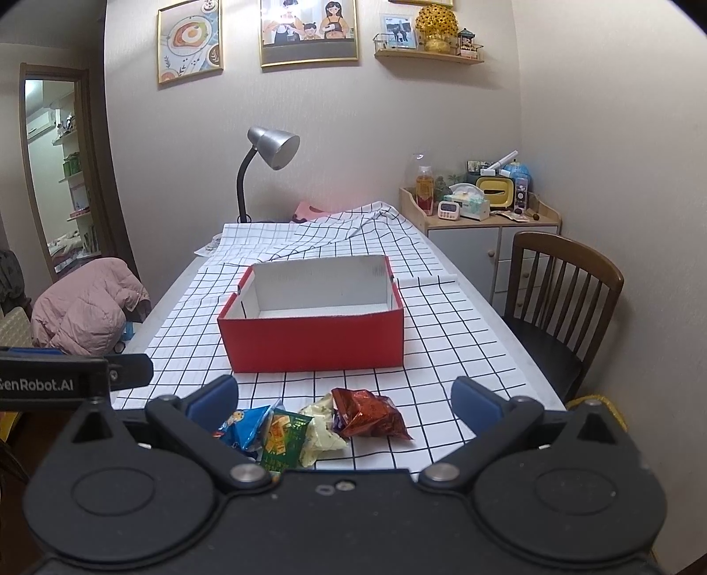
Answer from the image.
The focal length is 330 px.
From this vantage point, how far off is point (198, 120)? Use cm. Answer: 110 cm.
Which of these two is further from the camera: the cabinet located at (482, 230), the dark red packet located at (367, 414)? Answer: The cabinet.
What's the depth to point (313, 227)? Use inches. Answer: 45 in.
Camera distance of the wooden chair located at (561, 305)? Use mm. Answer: 1016 mm.
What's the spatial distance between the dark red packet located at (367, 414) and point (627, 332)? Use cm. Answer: 100 cm.
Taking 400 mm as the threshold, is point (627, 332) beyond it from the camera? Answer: Yes.
